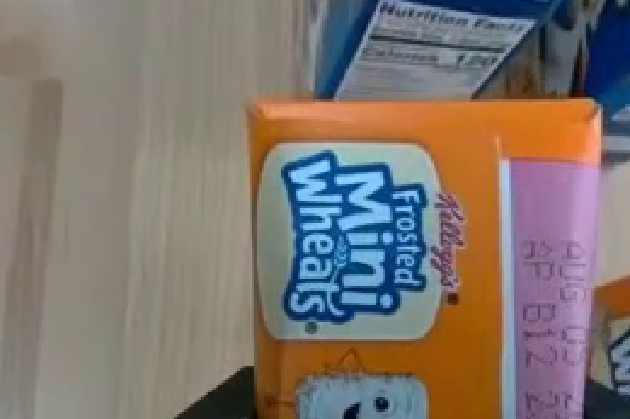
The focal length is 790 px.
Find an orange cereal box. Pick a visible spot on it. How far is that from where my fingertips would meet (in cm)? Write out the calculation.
Where the fingertips would meet: at (426, 405), depth: about 10.9 cm
Orange cereal box: at (420, 197), depth: about 8.7 cm
Forward = object depth - fingertip depth = 8.7 - 10.9 = -2.2 cm
Right of the fingertips: about -0.3 cm
Down from the fingertips: about -2.7 cm
Distance = sqrt(forward^2 + right^2 + down^2) = sqrt((-2.2)^2 + (-0.3)^2 + (-2.7)^2) = 3.5 cm
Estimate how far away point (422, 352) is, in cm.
8.6
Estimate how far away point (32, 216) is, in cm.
28.1
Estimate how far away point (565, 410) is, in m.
0.087
